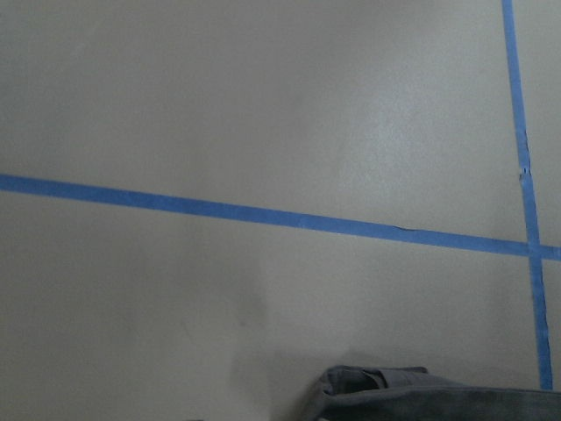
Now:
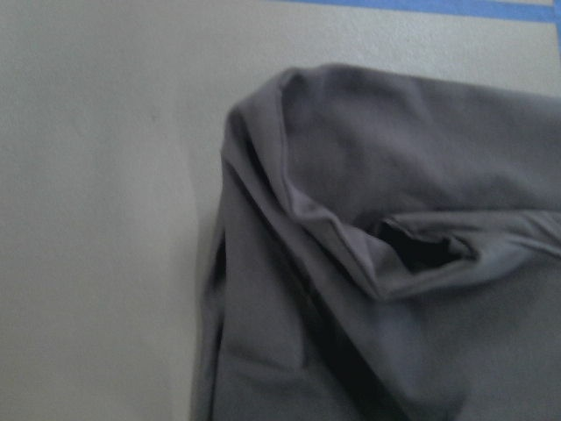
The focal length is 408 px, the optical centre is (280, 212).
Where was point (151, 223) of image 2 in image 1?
[236, 403]
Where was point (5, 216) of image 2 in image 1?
[130, 394]
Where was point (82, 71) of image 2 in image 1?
[190, 278]
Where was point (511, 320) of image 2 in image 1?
out of view
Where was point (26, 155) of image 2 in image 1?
[147, 345]
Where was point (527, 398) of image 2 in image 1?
out of view
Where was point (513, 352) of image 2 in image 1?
out of view
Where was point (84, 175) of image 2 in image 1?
[189, 363]
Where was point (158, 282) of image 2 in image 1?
out of view
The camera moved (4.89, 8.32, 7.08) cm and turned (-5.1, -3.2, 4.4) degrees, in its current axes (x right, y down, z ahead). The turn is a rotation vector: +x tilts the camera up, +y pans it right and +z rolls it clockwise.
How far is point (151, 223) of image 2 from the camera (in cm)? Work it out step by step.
Same point in image 1: (236, 403)
Lens distortion: small
With the camera's turn undone = (236, 403) rotated by (5.1, 3.2, -4.4) degrees = (273, 362)
Parallax in y = 362 - 223 = 139 px
Pixels from centre = 362 - 212 = 150 px
Depth = (focal length × move down - pixels from centre × move ahead) / parallax = (408 × 8.32 - 150 × 7.08) / 139 = (3394.56 - 1062) / 139 = 2332.56 / 139 = 16.8 cm
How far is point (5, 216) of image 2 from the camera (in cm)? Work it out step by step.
Same point in image 1: (130, 394)
Lens distortion: small
With the camera's turn undone = (130, 394) rotated by (5.1, 3.2, -4.4) degrees = (172, 359)
Parallax in x = 172 - 5 = 167 px
Pixels from centre = 172 - 280 = -108 px
Depth = (focal length × move right - pixels from centre × move ahead) / parallax = (408 × 4.89 - (-108) × 7.08) / 167 = (1995.12 - (-764.64)) / 167 = 2759.76 / 167 = 16.5 cm
